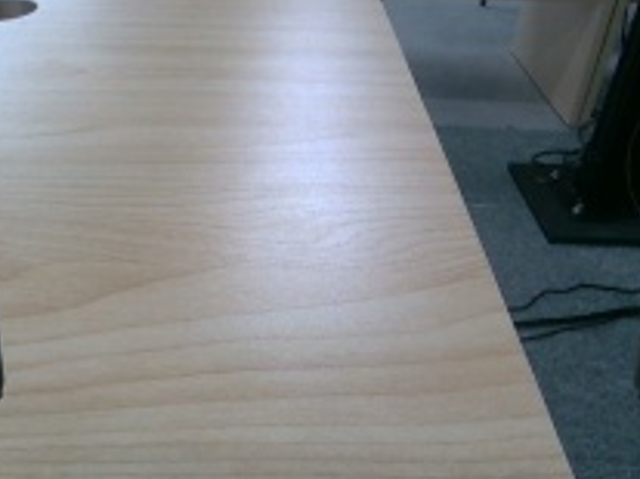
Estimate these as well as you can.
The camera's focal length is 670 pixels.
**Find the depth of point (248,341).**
Around 18.9 centimetres.

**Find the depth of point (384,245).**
Around 23.0 centimetres.

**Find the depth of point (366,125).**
Around 30.3 centimetres.

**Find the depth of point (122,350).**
Around 18.3 centimetres.

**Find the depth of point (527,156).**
Around 167.3 centimetres.

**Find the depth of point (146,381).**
Around 17.5 centimetres.

